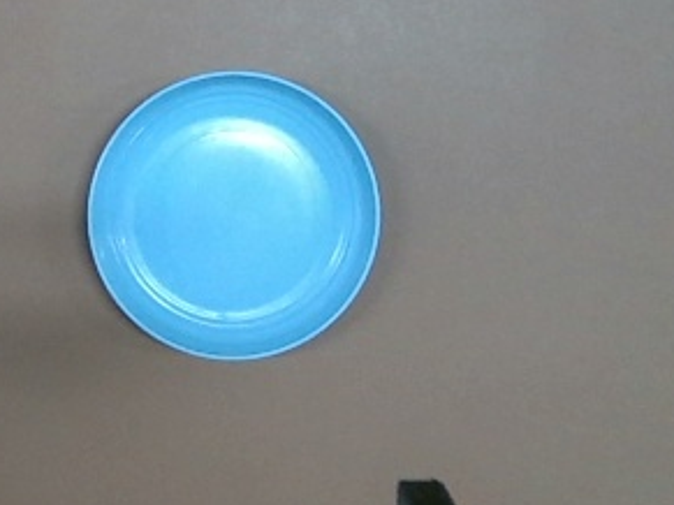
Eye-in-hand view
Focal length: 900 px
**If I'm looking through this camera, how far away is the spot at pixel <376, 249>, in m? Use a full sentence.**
The camera is separated from the spot at pixel <376, 249> by 0.642 meters.

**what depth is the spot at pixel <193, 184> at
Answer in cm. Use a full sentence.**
The spot at pixel <193, 184> appears at a camera distance of 61.3 centimeters.

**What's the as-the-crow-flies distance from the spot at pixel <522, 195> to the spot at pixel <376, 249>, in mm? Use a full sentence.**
From the spot at pixel <522, 195> to the spot at pixel <376, 249> it is 108 millimeters.

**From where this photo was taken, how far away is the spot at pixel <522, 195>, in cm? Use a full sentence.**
The estimated depth of the spot at pixel <522, 195> from the camera is 65.2 centimeters.

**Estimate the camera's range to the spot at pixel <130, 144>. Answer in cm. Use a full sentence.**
The camera is separated from the spot at pixel <130, 144> by 59.2 centimeters.

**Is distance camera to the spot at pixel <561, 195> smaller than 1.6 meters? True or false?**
True

